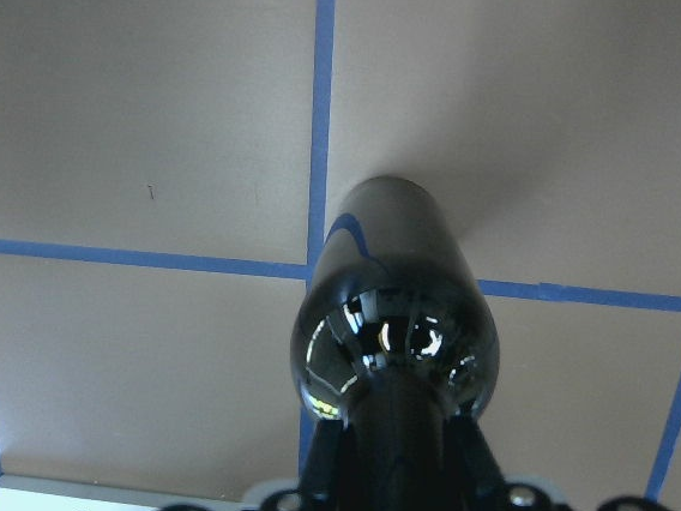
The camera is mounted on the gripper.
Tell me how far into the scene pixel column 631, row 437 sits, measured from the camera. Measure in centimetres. roughly 36.0 centimetres
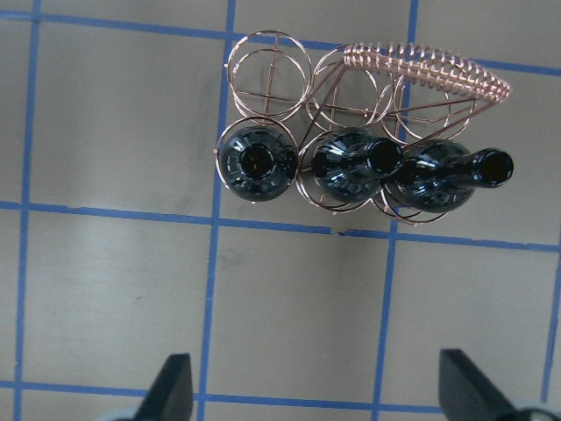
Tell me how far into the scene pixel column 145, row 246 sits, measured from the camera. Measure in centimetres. roughly 52.9 centimetres
